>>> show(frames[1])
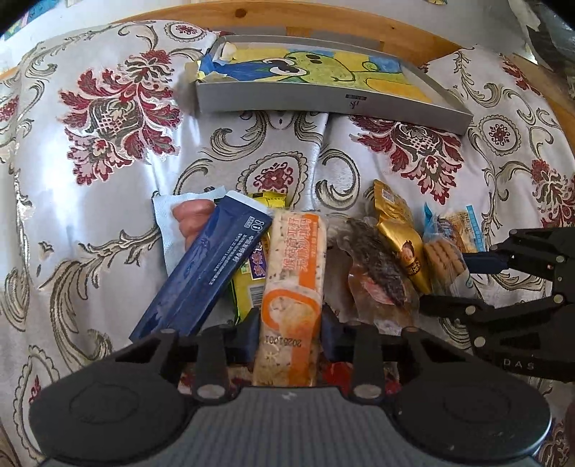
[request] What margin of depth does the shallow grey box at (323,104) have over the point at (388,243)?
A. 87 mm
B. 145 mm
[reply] A
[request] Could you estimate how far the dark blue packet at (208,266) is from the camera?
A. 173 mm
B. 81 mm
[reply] A
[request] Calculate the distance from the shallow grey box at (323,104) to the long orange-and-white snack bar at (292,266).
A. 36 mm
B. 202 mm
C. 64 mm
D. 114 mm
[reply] B
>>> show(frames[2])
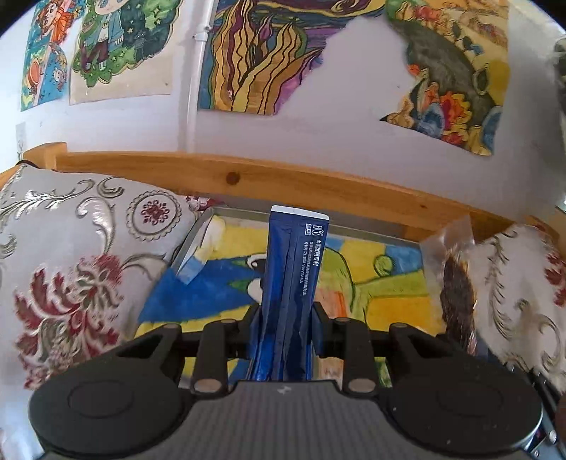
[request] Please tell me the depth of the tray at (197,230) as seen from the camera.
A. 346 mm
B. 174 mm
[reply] A
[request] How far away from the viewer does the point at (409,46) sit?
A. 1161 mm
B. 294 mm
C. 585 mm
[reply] B
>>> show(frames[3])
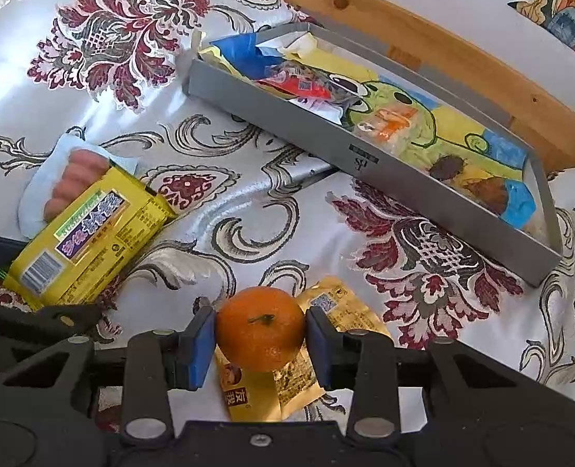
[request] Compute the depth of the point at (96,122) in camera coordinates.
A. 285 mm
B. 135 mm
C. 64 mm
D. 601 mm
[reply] A
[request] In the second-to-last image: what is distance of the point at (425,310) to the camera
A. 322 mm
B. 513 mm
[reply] A
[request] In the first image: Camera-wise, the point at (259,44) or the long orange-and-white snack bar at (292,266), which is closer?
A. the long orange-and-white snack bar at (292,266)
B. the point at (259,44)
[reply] A
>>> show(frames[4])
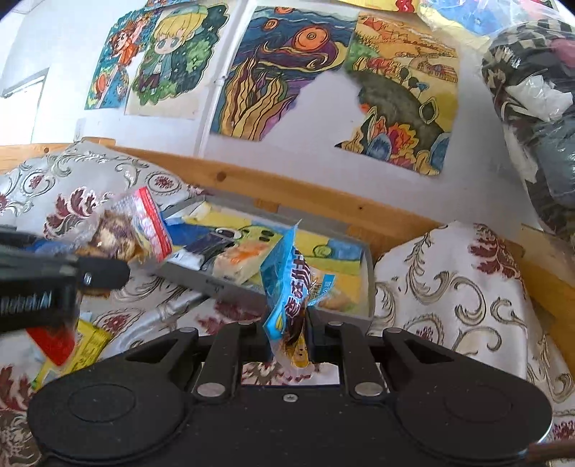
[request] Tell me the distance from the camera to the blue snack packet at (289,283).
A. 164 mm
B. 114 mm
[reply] B
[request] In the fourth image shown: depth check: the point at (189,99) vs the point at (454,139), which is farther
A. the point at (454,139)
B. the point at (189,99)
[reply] B
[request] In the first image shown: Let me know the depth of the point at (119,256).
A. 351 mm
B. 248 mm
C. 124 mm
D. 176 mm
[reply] D
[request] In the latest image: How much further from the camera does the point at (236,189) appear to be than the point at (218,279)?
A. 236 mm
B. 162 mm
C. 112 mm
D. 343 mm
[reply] A
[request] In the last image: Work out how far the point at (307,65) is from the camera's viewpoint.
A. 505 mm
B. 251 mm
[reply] A
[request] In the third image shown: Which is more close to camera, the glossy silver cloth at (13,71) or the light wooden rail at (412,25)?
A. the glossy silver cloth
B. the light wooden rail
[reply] A
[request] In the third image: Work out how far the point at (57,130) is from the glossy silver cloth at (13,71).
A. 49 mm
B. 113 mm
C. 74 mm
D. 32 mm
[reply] C
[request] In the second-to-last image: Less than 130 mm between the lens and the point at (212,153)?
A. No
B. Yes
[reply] A
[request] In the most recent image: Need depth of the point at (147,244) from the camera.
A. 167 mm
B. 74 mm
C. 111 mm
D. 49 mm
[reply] A
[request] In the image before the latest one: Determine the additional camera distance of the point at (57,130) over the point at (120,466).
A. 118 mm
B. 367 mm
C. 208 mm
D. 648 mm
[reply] C
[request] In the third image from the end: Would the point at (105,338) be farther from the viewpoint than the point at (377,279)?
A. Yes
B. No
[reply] B
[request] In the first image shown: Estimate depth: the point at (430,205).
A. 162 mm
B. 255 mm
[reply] B
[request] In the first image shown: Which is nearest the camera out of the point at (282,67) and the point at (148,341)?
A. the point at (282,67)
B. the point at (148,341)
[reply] B
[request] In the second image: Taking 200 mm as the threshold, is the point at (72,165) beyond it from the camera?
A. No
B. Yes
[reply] B
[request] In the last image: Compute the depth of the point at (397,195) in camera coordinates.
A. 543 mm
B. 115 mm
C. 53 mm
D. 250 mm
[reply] A
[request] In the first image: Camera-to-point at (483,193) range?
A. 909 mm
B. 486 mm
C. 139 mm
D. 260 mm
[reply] D
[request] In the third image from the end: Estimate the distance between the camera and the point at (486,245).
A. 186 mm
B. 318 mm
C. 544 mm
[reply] B
